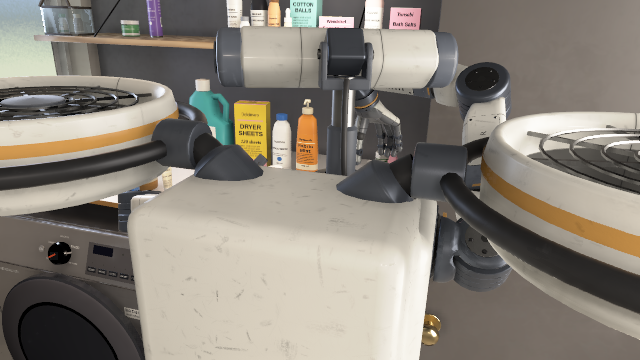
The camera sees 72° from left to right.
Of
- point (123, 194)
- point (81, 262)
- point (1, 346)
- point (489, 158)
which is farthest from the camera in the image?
point (1, 346)

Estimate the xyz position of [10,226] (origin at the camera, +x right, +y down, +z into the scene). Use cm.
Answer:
(-105.2, 15.8, 150.6)

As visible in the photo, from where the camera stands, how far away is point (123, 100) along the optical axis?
0.59 meters

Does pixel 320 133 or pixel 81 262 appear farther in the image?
pixel 320 133

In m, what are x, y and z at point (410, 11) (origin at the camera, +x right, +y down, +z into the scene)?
(0.269, -0.501, 1.317)

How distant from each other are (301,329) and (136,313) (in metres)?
1.26

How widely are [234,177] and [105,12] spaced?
1959 mm

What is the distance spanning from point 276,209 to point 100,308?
1.28 meters

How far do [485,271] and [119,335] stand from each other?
1258mm

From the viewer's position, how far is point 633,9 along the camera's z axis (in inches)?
32.51

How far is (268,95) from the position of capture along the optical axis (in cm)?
188.6

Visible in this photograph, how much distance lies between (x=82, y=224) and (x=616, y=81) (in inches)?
60.23

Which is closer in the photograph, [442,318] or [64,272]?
[442,318]

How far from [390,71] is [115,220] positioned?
1256mm

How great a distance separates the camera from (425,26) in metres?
1.62

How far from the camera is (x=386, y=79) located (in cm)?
57.0

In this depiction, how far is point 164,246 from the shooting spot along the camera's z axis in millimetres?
332

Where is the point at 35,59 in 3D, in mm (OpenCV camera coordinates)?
(-1238, -524, 1928)

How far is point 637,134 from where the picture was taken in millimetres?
390

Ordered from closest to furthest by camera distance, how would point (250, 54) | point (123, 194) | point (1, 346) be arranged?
point (250, 54) < point (123, 194) < point (1, 346)

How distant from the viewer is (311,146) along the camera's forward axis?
157.2cm

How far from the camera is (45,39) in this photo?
1.65 metres

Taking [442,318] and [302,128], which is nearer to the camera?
[442,318]
